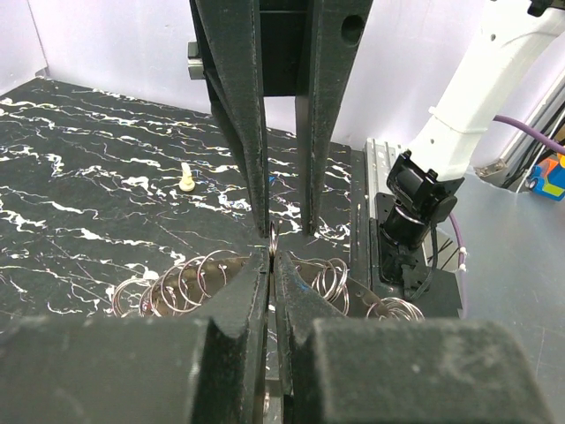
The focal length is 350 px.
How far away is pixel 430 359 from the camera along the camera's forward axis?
0.031 m

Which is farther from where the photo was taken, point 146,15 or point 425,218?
point 146,15

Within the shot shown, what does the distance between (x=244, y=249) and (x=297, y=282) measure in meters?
0.387

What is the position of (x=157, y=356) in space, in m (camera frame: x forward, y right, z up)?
(0.036, -0.013, -0.015)

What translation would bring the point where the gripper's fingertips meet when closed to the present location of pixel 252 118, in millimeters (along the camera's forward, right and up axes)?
(-21, -7, 54)

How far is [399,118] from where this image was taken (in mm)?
725

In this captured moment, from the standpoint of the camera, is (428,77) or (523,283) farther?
(428,77)

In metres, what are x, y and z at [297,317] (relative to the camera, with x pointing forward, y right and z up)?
(0.077, 0.005, -0.023)

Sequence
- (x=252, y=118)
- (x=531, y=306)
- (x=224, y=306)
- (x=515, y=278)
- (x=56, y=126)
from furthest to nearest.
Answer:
(x=56, y=126)
(x=515, y=278)
(x=531, y=306)
(x=252, y=118)
(x=224, y=306)

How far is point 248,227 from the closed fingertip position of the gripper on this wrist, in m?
0.371

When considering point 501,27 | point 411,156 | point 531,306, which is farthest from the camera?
point 531,306

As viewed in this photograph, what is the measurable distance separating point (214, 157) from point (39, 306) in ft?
1.176

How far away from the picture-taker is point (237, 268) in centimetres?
45.2

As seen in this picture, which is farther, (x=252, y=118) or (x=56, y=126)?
(x=56, y=126)

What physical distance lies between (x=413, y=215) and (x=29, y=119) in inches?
27.14

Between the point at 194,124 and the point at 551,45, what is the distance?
665 millimetres

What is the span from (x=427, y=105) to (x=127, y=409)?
77.6cm

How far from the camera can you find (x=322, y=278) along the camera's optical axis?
465 millimetres

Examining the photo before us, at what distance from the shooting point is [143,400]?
0.033 metres

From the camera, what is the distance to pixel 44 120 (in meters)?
0.636

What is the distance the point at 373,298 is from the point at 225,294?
0.392 metres

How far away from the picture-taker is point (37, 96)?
0.691 metres

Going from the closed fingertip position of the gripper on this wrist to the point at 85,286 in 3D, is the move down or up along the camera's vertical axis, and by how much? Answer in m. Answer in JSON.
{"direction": "down", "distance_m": 0.067}

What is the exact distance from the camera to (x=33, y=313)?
1.223 ft

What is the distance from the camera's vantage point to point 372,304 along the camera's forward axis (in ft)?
1.455

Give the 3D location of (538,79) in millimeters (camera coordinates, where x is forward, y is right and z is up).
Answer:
(631, 486, 249)

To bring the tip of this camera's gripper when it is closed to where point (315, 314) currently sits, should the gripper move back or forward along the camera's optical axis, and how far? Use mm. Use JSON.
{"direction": "back", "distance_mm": 69}
